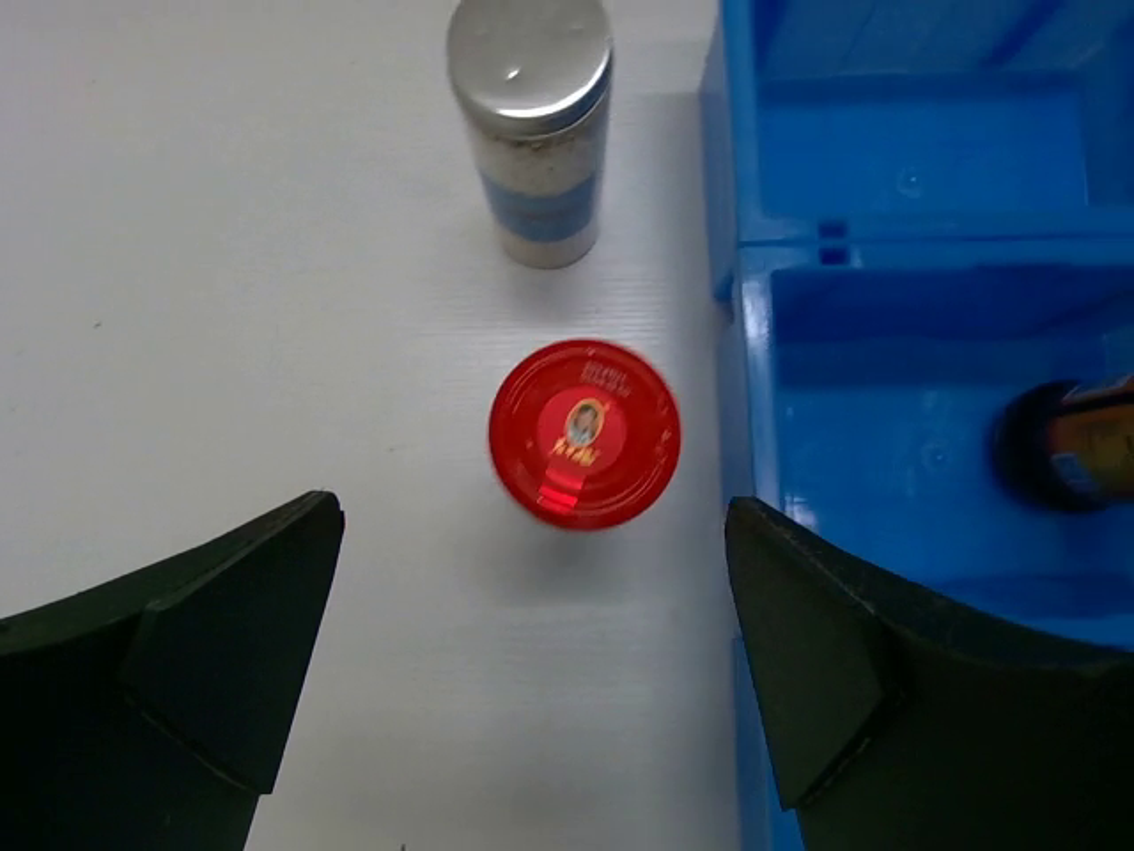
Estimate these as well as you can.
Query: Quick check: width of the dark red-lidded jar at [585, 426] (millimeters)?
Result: Approx. 64 millimeters
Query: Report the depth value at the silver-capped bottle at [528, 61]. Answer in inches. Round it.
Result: Approx. 9 inches
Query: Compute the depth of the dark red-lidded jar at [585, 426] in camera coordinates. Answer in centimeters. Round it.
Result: Approx. 23 centimeters
